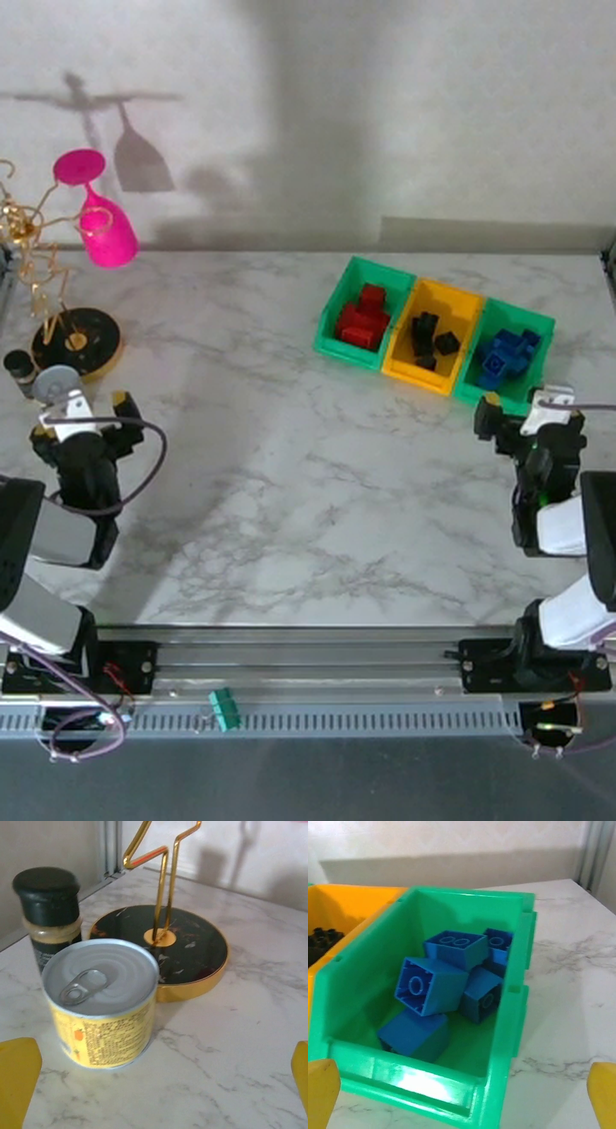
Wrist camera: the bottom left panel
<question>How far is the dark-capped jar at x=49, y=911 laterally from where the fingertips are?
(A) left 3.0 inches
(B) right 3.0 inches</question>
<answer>(A) left 3.0 inches</answer>
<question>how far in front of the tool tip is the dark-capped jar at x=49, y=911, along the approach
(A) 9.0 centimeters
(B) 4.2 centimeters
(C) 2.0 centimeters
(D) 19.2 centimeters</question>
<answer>(A) 9.0 centimeters</answer>
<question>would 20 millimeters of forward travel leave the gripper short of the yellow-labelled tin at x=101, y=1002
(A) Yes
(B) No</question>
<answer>(A) Yes</answer>
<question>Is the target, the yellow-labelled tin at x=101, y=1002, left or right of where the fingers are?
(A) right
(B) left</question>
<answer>(B) left</answer>
